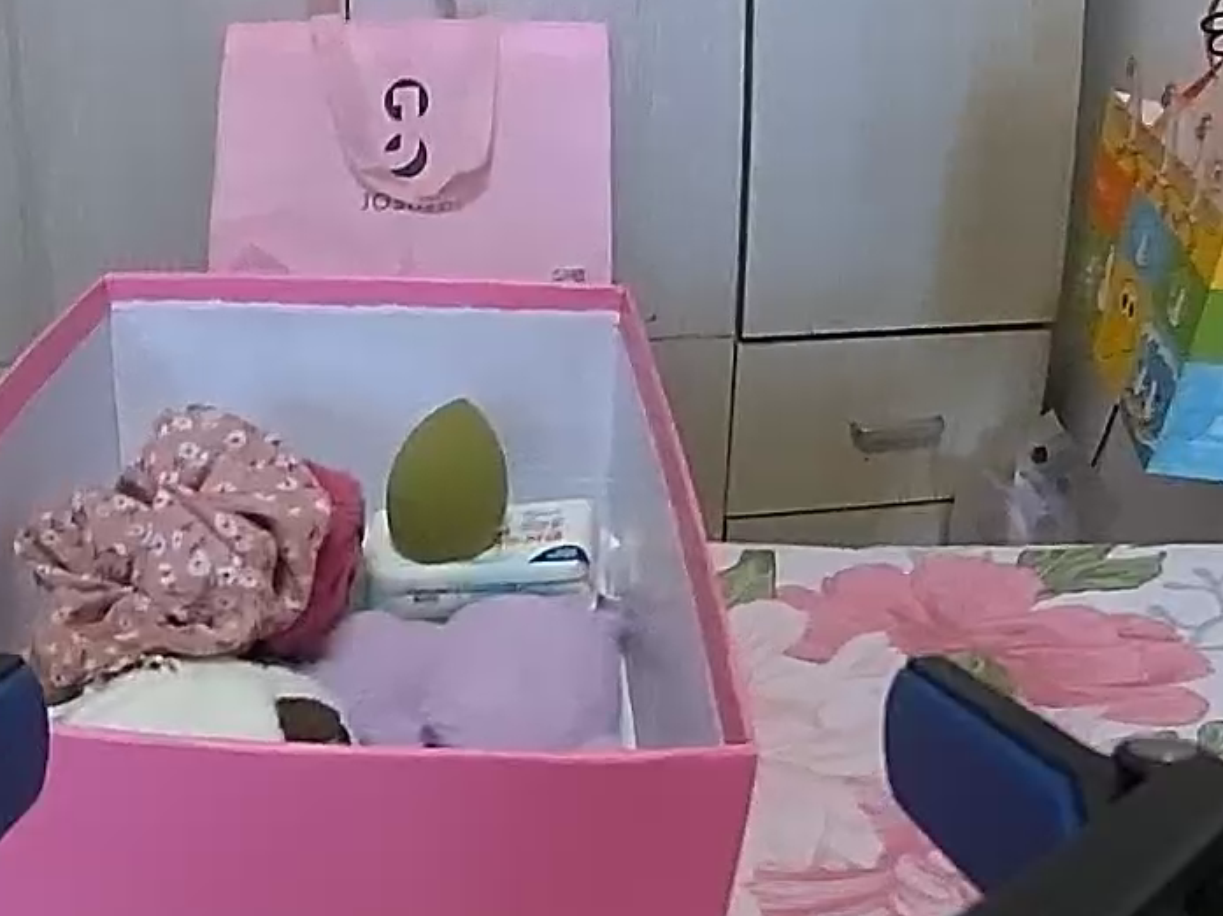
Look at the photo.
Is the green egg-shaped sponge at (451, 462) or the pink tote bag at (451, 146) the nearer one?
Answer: I'd say the green egg-shaped sponge.
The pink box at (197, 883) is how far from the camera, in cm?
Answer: Roughly 23.8 centimetres from the viewpoint.
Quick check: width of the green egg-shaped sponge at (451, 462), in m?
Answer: It's about 0.039 metres across.
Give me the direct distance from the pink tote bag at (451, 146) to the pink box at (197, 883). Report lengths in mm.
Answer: Looks like 823 millimetres.
